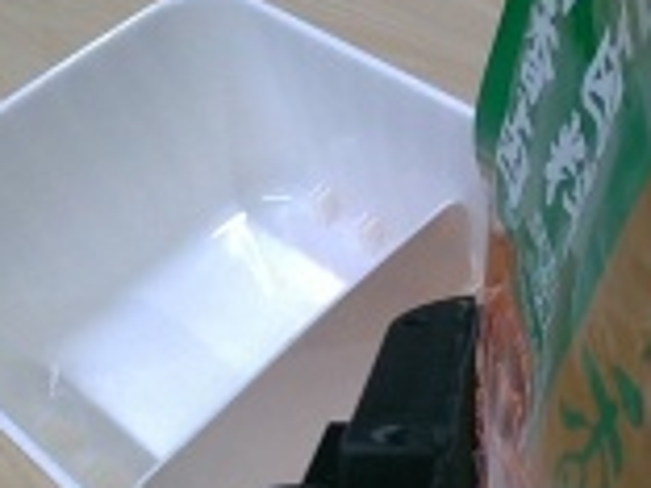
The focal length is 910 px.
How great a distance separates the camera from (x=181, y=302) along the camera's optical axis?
0.350 meters

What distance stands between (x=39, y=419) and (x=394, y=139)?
0.475 feet

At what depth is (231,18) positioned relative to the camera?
0.320 m

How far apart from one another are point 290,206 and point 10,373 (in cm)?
11.4

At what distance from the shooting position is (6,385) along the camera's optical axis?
313mm

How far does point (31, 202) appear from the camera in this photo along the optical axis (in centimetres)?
31.4

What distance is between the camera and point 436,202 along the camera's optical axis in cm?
30.3

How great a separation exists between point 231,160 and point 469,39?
130 mm

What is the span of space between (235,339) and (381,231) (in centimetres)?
6.5

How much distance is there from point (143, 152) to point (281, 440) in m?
0.122

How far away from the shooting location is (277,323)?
335 millimetres

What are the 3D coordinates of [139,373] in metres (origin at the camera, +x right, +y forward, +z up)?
(-0.063, 0.335, -0.046)

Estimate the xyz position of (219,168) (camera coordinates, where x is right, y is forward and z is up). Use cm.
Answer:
(-3.8, 36.1, 2.8)

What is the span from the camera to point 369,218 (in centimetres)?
34.2

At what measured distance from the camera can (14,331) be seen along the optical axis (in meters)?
0.325

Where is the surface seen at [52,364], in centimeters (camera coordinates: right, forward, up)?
(-9.3, 33.8, -4.3)

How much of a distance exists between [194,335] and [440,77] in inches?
6.24

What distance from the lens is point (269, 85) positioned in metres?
0.334
